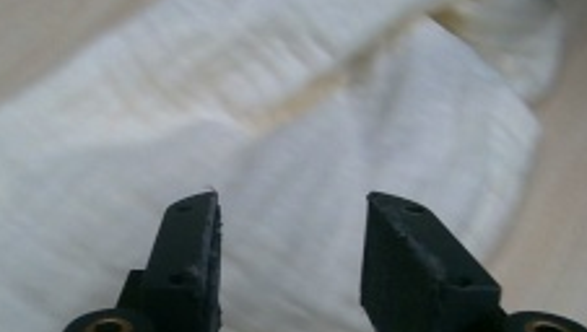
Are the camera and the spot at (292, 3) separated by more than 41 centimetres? No
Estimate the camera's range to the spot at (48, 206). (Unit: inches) Somewhere near 7.3 inches.
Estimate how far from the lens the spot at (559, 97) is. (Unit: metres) 0.236 metres from the camera.
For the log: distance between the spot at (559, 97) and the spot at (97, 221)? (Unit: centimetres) It comes to 18.5 centimetres.
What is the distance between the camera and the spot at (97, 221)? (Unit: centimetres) Maybe 18.4 centimetres.
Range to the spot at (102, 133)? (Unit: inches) Looks like 8.1 inches.
